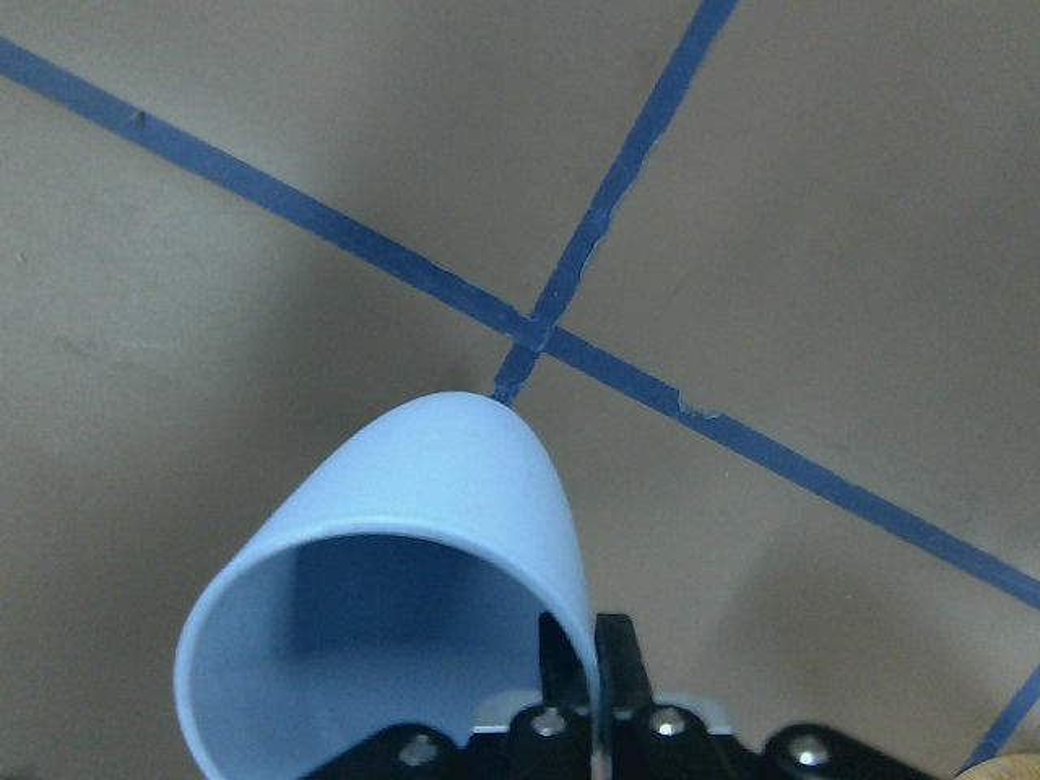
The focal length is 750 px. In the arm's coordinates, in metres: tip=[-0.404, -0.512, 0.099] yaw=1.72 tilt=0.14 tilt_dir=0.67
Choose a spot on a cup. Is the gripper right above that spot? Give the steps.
Cup: pixel (381, 605)
Spot straight below the gripper: (538, 488)
Offset right in the image ≈ -0.047 m
Offset up in the image ≈ -0.005 m
Image right, in the arm's axes = (cos(yaw), sin(yaw)) = (cos(1.72), sin(1.72)) = (-0.149, 0.989)
Image up, in the arm's axes = (-sin(yaw), cos(yaw)) = (-0.989, -0.149)
Move = offset right · image right + offset up · image up = -0.047 · (-0.149, 0.989) + (-0.005) · (-0.989, -0.149) = (0.012, -0.046) m
New position = tip + move = (-0.404, -0.512) + (0.012, -0.046) = (-0.392, -0.558) m
Length of the move = √(0.012² + (-0.046)²) = 0.048 m
Lined up (within 0.02 m)? 0.048 ≥ 0.02, so no
